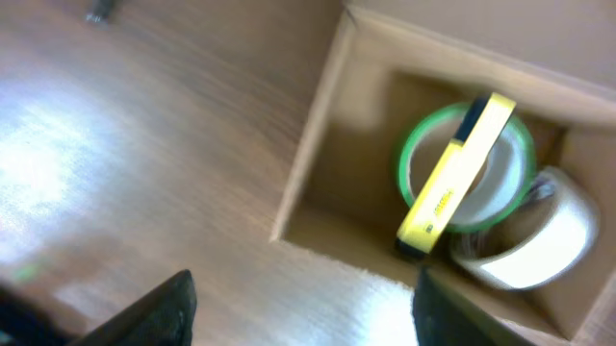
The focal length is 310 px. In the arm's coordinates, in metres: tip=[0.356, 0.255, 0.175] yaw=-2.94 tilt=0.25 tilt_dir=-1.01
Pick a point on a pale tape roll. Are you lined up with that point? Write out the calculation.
Pale tape roll: pixel (546, 234)
Spot straight below the gripper: (325, 172)
Offset right in the picture ≈ 0.133 m
Offset up in the picture ≈ -0.017 m
Picture right, in the arm's axes = (cos(yaw), sin(yaw)) = (cos(-2.94), sin(-2.94)) = (-0.980, -0.200)
Picture up, in the arm's axes = (-sin(yaw), cos(yaw)) = (0.200, -0.980)
Move = offset right × picture right + offset up × picture up = 0.133 × (-0.980, -0.200) + (-0.017) × (0.200, -0.980) = (-0.134, -0.010) m
Target = tip + move = (0.356, 0.255) + (-0.134, -0.010) = (0.222, 0.245) m
Distance to move = √((-0.134)² + (-0.010)²) = 0.134 m
Lined up (within 0.02 m)? 0.134 ≥ 0.02, so no
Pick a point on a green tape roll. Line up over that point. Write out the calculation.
Green tape roll: pixel (491, 202)
Spot straight below the gripper: (325, 172)
Offset right in the picture ≈ 0.116 m
Offset up in the picture ≈ -0.007 m
Picture right, in the arm's axes = (cos(yaw), sin(yaw)) = (cos(-2.94), sin(-2.94)) = (-0.980, -0.200)
Picture up, in the arm's axes = (-sin(yaw), cos(yaw)) = (0.200, -0.980)
Move = offset right × picture right + offset up × picture up = 0.116 × (-0.980, -0.200) + (-0.007) × (0.200, -0.980) = (-0.115, -0.016) m
Target = tip + move = (0.356, 0.255) + (-0.115, -0.016) = (0.241, 0.239) m
Distance to move = √((-0.115)² + (-0.016)²) = 0.116 m
Already lined up (within 0.02 m)? 0.116 ≥ 0.02, so no
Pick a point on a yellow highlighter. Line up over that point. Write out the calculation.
Yellow highlighter: pixel (469, 147)
Spot straight below the gripper: (325, 172)
Offset right in the picture ≈ 0.091 m
Offset up in the picture ≈ 0.031 m
Picture right, in the arm's axes = (cos(yaw), sin(yaw)) = (cos(-2.94), sin(-2.94)) = (-0.980, -0.200)
Picture up, in the arm's axes = (-sin(yaw), cos(yaw)) = (0.200, -0.980)
Move = offset right × picture right + offset up × picture up = 0.091 × (-0.980, -0.200) + 0.031 × (0.200, -0.980) = (-0.083, -0.049) m
Target = tip + move = (0.356, 0.255) + (-0.083, -0.049) = (0.273, 0.206) m
Distance to move = √((-0.083)² + (-0.049)²) = 0.096 m
Already lined up (within 0.02 m)? 0.096 ≥ 0.02, so no
